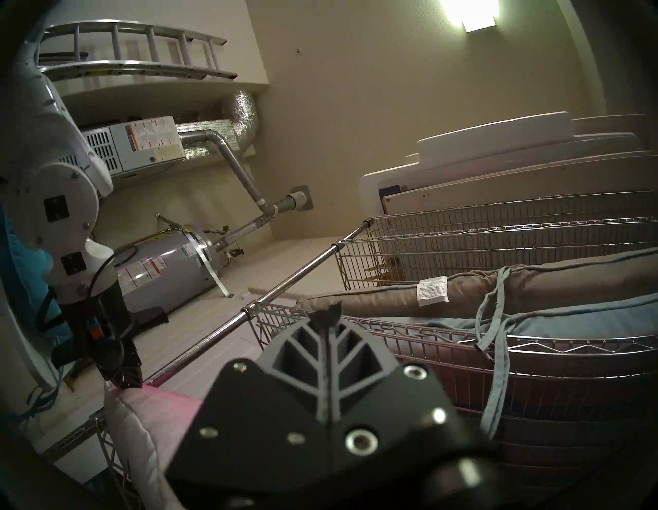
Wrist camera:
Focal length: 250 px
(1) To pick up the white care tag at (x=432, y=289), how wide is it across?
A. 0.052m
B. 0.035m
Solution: A
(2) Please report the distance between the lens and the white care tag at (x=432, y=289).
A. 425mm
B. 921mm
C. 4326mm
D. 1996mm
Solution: A
